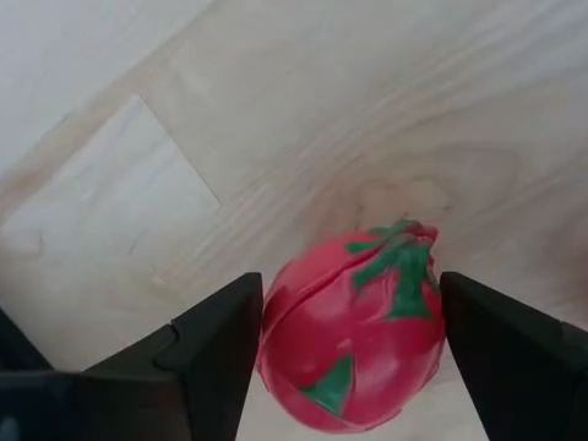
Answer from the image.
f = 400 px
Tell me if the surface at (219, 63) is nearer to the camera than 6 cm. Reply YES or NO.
NO
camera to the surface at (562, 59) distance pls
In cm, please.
9.7 cm
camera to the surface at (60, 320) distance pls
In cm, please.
17.4 cm
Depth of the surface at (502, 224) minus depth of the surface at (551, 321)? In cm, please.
4.2 cm
